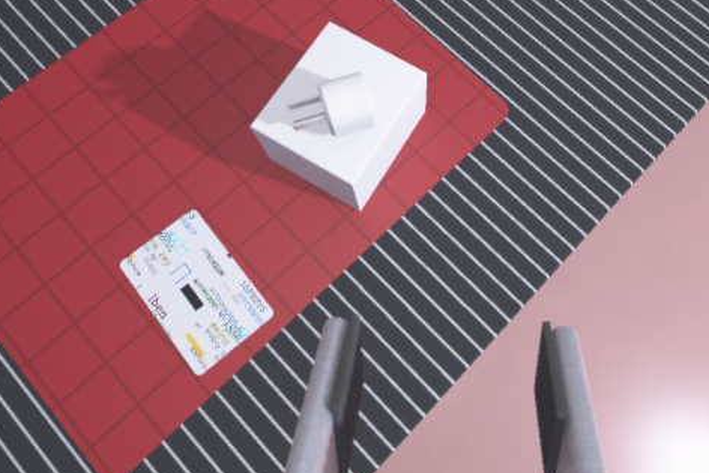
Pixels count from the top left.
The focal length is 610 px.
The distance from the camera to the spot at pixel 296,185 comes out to 39.5 cm.
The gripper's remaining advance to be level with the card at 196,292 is 18.9 cm.
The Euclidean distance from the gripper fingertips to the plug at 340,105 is 21.8 cm.
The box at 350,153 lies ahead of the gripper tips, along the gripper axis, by 21.3 cm.
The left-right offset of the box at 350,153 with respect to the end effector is 5.9 cm left.
